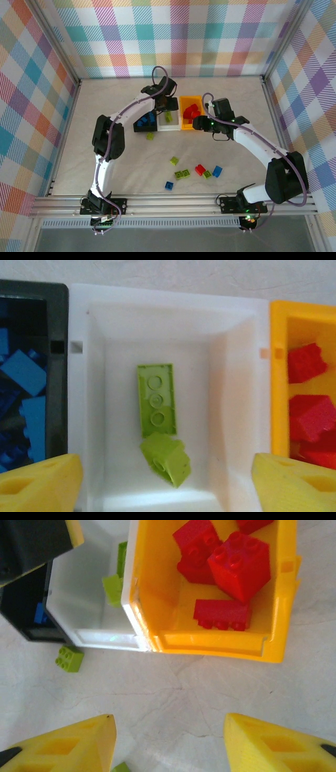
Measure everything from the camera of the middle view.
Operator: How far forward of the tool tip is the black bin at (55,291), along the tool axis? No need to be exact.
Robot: Close to 2 inches.
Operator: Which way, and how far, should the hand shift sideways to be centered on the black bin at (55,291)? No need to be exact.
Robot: Just about 2 inches left.
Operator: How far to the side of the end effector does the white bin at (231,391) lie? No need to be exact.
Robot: From here, 2 inches right.
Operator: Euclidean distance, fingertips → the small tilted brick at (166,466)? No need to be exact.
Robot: Something like 2 inches.
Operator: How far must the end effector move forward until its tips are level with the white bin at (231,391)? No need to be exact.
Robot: 3 inches along the approach axis.
